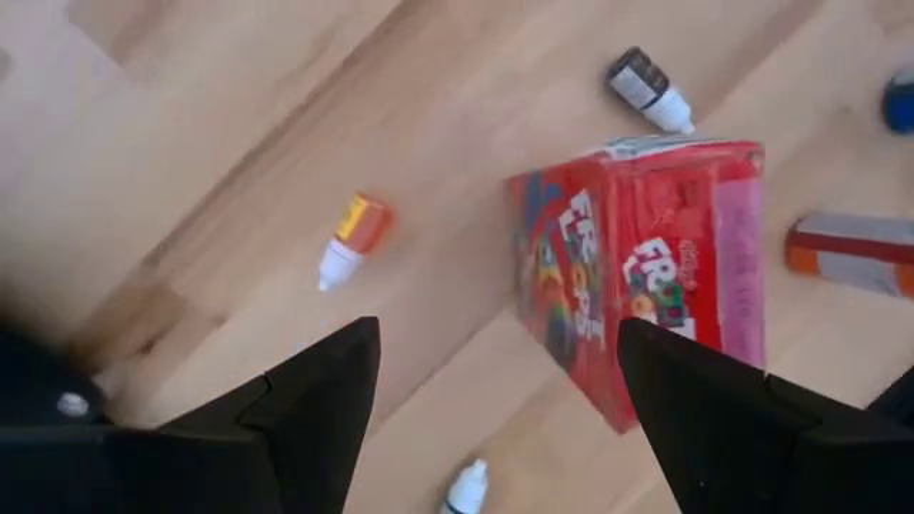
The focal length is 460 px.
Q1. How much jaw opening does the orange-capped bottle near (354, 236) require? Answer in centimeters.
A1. 1.7 centimeters

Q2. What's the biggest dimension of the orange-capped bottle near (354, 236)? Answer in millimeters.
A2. 49 millimeters

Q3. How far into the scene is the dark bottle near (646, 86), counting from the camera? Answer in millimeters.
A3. 209 millimeters

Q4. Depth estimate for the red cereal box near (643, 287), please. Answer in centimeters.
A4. 11.5 centimeters

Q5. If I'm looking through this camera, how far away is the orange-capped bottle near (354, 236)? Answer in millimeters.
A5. 207 millimeters

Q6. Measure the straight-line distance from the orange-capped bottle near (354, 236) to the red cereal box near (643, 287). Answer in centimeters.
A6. 13.2 centimeters

